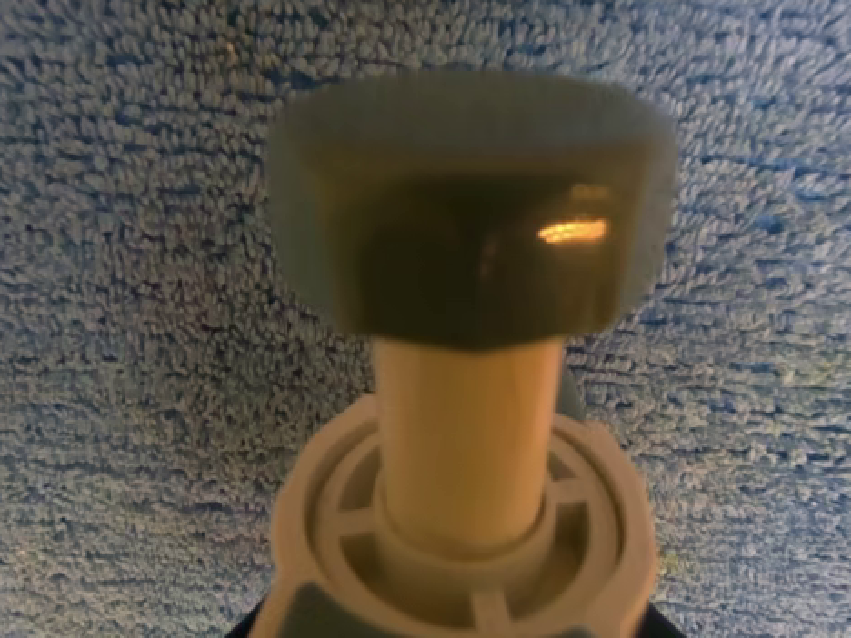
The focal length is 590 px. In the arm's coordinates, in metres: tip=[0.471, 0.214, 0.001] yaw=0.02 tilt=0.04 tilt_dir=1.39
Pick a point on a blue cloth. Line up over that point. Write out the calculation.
Blue cloth: at (108, 375)
Spot straight below the gripper: (438, 481)
Gap right in the picture ≈ -0.058 m
Gap up in the picture ≈ 0.020 m
Picture right, in the arm's axes = (cos(yaw), sin(yaw)) = (cos(0.02), sin(0.02)) = (1.000, 0.020)
Picture up, in the arm's axes = (-sin(yaw), cos(yaw)) = (-0.020, 1.000)
Move = gap right × picture right + gap up × picture up = -0.058 × (1.000, 0.020) + 0.020 × (-0.020, 1.000) = (-0.058, 0.019) m
Goal = tip + move = (0.471, 0.214) + (-0.058, 0.019) = (0.413, 0.233) m
Distance to move = √((-0.058)² + 0.019²) = 0.061 m
Already lined up (within 0.02 m)? 0.061 ≥ 0.02, so no
